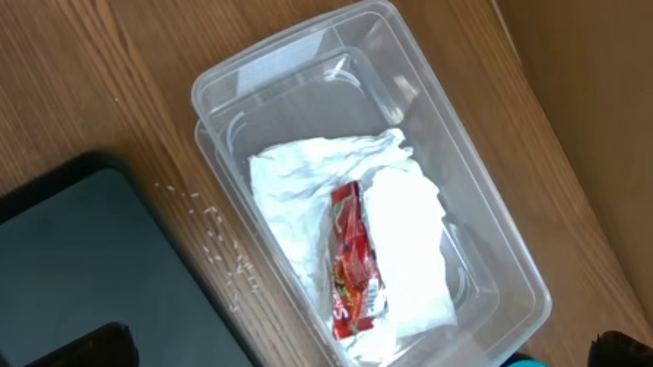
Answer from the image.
What depth would a depth sensor at the camera report for the red wrapper?
A: 19.4 cm B: 41.0 cm
B

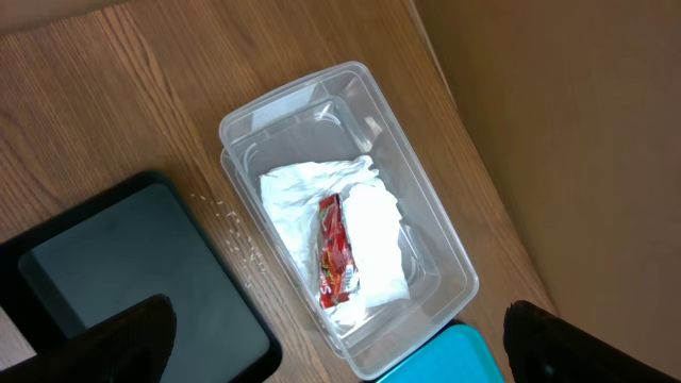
What depth would a depth sensor at the camera report for the red wrapper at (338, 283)?
A: 181.9 cm B: 41.0 cm C: 86.4 cm
B

